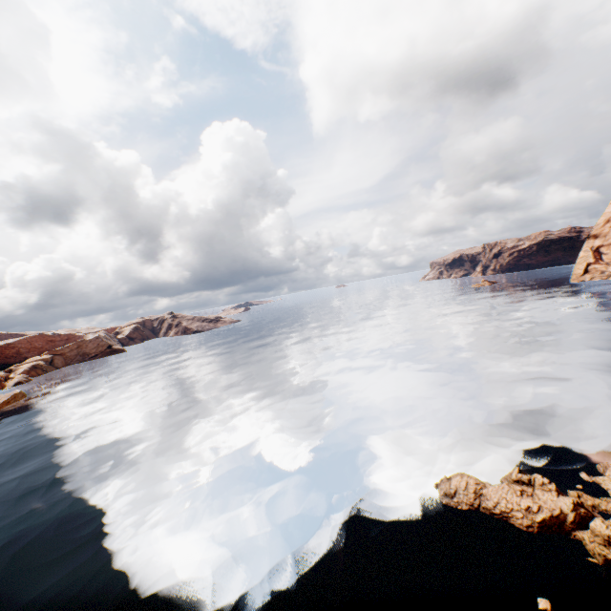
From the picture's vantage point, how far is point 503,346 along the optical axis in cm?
3797

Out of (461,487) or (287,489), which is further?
(287,489)

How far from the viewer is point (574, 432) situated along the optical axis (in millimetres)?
18891

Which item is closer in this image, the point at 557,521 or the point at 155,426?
the point at 557,521

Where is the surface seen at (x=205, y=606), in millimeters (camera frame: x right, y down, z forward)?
(-4041, 12201, 12375)

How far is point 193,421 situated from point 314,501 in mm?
19426

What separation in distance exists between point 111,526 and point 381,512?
15889mm

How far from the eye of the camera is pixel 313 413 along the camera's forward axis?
2862cm

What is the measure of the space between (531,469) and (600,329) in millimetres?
32150

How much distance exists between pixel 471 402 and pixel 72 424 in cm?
4565

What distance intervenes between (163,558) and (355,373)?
26642 mm

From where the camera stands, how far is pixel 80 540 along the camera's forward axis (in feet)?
57.4

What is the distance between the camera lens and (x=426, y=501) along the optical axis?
15.6 meters

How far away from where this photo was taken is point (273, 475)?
2020 cm

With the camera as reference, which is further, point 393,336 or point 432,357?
point 393,336

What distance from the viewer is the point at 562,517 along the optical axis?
12.8 meters

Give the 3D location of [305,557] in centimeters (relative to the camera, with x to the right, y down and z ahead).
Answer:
(-2, 1135, 1379)

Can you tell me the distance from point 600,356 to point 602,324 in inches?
553

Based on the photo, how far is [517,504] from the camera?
1362cm

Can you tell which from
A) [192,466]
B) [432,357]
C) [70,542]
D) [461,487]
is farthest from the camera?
[432,357]

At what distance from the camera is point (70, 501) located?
70.6 feet

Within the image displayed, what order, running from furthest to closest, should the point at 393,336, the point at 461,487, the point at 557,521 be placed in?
the point at 393,336 → the point at 461,487 → the point at 557,521

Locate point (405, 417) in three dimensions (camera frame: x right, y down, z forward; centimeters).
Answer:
(806, 906, 2469)
